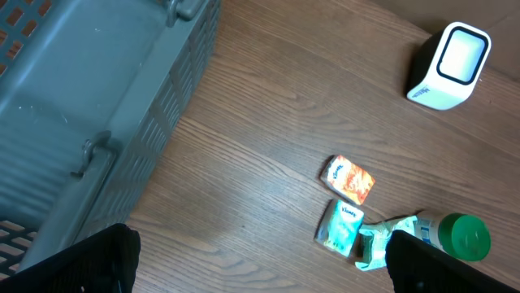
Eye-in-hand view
Which would you need a smaller bag to carry, the white box-shaped scanner or the snack bag at column 347, row 179?
The snack bag.

Suppose a gap were cut just big enough for the white box-shaped scanner to drop through. Could the snack bag at column 347, row 179 be dropped through it?
Yes.

